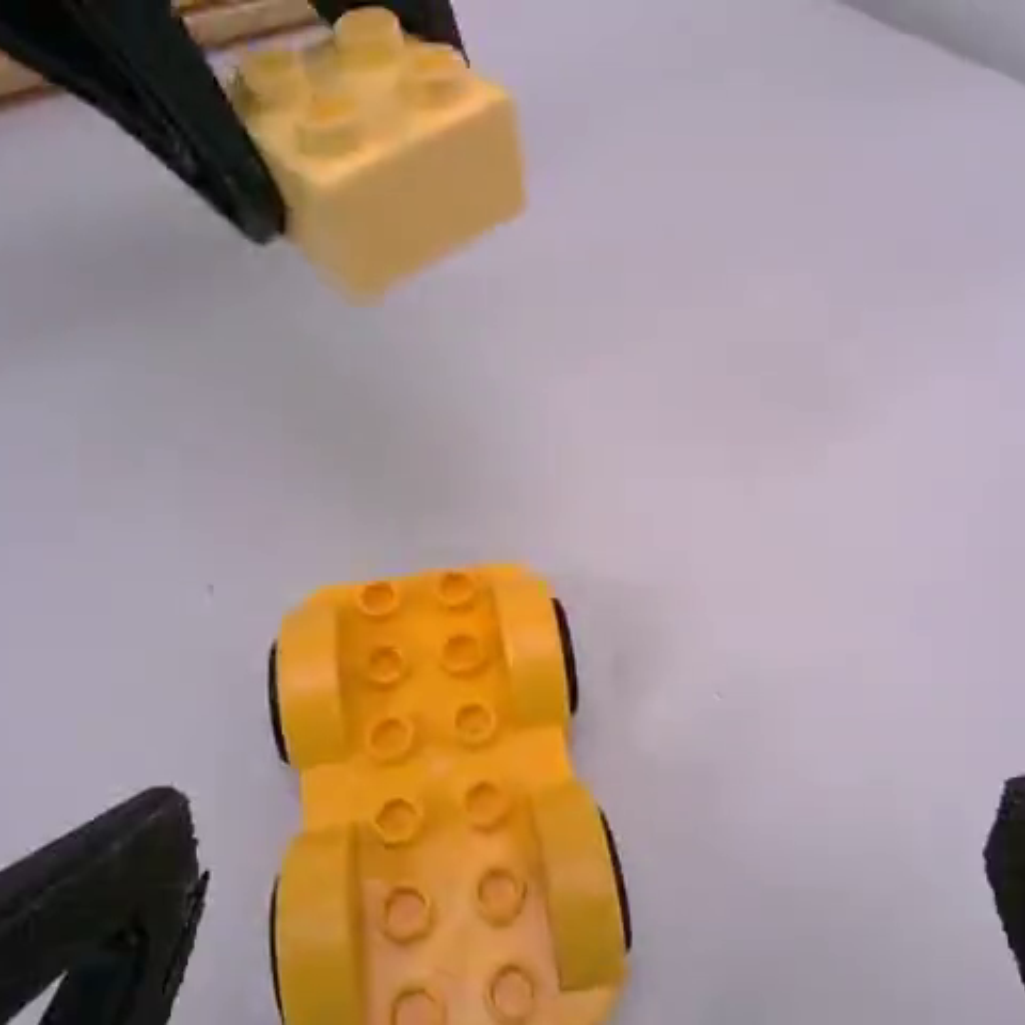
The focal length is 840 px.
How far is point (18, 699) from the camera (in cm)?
18.7
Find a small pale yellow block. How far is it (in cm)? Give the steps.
Pixel: (387, 144)
Edge pixels: (281, 188), (505, 93)
Apparent span = sqrt((505 - 281)**2 + (188 - 93)**2) = 243 px
Physical span ~ 3.3 cm
Depth = focal length * physical span / apparent span = 840 * 3.3 / 243 = 11.4 cm
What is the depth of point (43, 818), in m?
0.171
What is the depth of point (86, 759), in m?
0.180
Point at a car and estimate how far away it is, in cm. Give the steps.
Pixel: (449, 891)
Edge pixels: (302, 795), (590, 795)
Apparent span = 590 - 302 = 288 px
Physical span ~ 5.4 cm
Depth = focal length * physical span / apparent span = 840 * 5.4 / 288 = 15.8 cm
